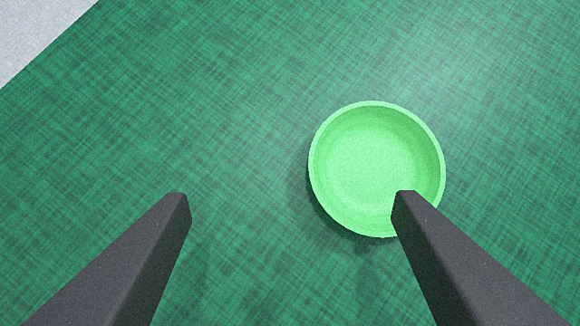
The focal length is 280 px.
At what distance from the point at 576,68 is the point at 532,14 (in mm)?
51

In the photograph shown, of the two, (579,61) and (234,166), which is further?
(579,61)

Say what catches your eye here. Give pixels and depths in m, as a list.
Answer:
- bowl (373, 164): 0.176 m

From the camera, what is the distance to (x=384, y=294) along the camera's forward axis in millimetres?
164

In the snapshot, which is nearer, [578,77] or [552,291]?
[552,291]

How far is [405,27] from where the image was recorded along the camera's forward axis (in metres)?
0.20

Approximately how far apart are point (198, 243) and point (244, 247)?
27 millimetres

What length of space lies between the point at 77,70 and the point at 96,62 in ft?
0.04

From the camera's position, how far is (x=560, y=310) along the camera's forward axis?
167 mm

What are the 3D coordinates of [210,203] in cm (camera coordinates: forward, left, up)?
(17.0, 4.8, -2.5)

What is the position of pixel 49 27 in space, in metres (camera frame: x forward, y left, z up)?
(1.016, 0.876, 0.493)

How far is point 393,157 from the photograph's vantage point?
0.18m

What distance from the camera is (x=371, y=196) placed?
6.75 inches

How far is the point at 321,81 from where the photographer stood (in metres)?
0.19

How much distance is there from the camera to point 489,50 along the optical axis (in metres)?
0.20

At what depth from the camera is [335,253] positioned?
0.17 m

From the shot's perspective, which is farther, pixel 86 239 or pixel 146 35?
pixel 146 35

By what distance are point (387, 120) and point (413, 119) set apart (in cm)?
1.5
